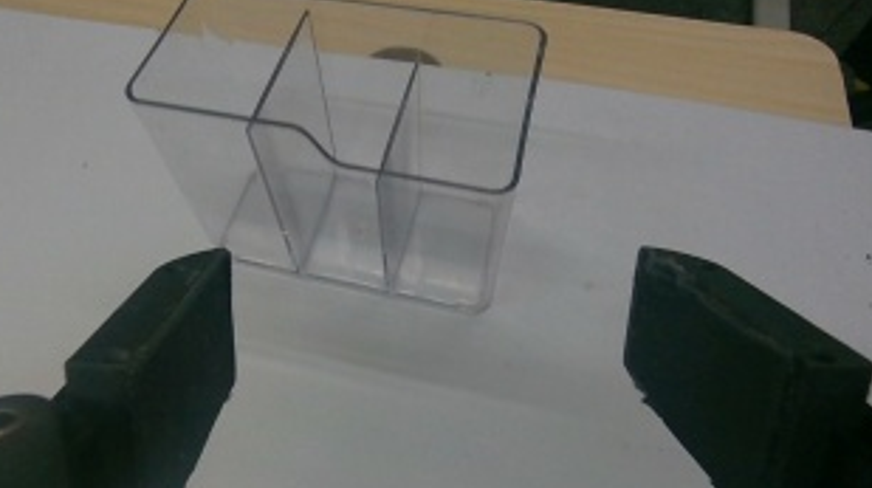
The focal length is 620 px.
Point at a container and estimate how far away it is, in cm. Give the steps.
Position in the image: (331, 108)
Opposite edges: (298, 271), (347, 2)
Span in the image = sqrt((347 - 298)^2 + (271 - 2)^2) = 273 px
True span: about 11.1 cm
Distance = focal length * true span / span in the image = 620 * 11.1 / 273 = 25.2 cm
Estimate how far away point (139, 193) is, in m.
0.308
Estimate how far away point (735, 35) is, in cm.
36.9
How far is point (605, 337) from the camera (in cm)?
25.1
